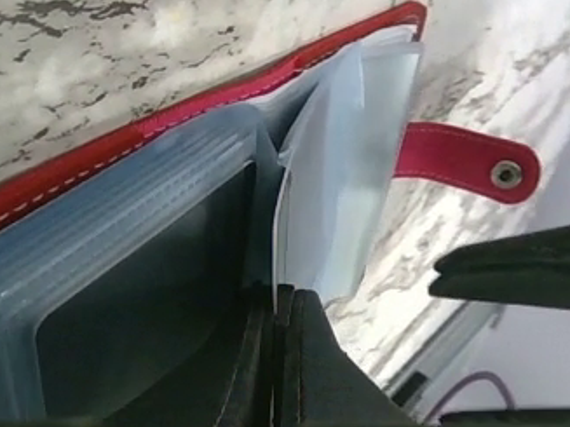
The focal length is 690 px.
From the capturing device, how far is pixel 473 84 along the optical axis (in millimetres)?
264

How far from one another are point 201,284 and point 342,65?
0.06m

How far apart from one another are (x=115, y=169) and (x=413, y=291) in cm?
26.6

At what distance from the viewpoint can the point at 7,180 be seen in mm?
102

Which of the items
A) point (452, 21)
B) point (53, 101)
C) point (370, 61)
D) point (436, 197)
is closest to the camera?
point (53, 101)

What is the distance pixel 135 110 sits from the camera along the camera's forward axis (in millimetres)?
117

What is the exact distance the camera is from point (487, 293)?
17.0 cm

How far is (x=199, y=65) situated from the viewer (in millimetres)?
125

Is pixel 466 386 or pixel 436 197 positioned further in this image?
pixel 466 386

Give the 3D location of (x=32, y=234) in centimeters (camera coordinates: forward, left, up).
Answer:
(9.9, 3.6, -0.3)

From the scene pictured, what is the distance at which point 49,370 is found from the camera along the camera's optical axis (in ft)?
0.34

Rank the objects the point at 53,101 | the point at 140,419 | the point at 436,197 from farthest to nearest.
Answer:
the point at 436,197 → the point at 53,101 → the point at 140,419

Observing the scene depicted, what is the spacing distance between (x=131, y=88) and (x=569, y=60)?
1.147 feet

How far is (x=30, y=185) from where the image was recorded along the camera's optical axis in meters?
0.10

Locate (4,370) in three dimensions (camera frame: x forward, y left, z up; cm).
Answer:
(9.3, 3.8, -2.1)

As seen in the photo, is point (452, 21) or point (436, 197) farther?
point (436, 197)

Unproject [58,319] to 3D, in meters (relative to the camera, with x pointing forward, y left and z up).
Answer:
(0.101, 0.033, -0.016)

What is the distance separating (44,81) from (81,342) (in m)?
0.04

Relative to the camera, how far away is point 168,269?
121 mm

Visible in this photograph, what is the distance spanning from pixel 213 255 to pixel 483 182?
0.10m

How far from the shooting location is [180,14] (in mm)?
114

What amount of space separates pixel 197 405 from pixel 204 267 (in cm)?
5.0
